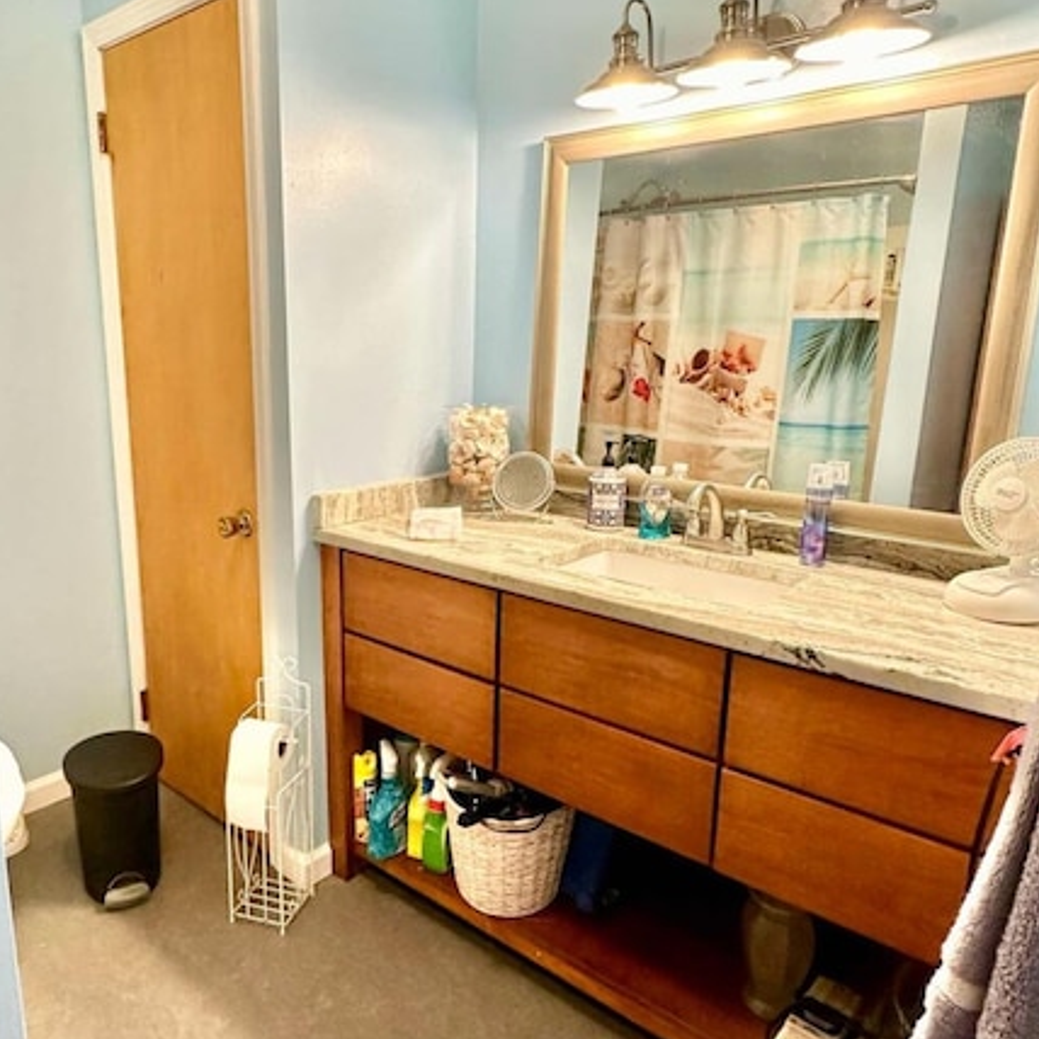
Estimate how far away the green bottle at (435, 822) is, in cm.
194.0
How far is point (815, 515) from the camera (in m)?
1.659
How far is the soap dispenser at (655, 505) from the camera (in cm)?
185.8
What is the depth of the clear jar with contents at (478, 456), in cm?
207.6
